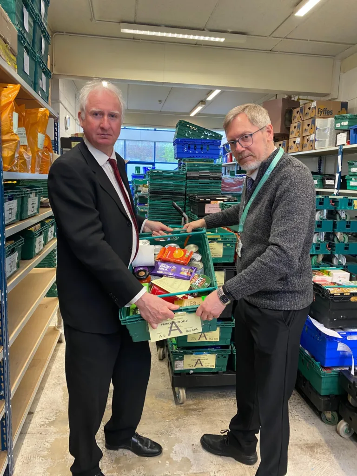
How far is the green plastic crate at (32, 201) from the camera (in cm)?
212.1
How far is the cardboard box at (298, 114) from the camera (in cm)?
546.1
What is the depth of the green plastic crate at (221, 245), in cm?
249.0
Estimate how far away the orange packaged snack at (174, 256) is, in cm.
170.0
